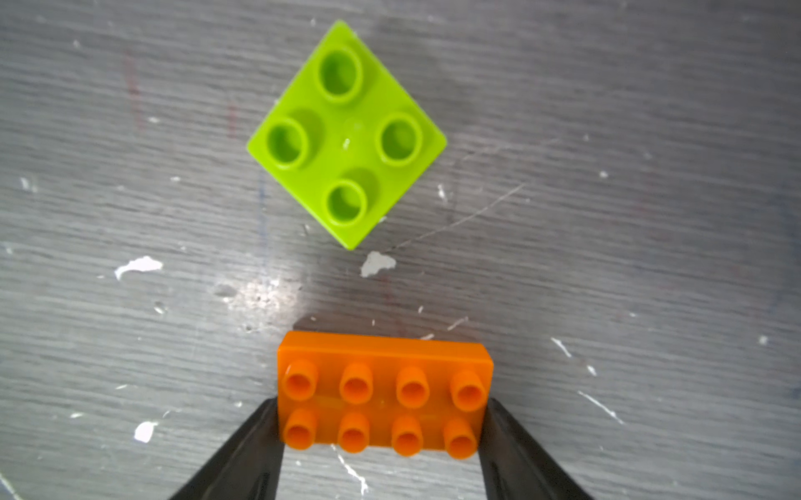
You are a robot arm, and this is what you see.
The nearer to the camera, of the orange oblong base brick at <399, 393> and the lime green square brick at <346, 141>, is the lime green square brick.
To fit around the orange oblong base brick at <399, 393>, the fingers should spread 3.2 centimeters.
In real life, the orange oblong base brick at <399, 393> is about 5.8 centimeters long.
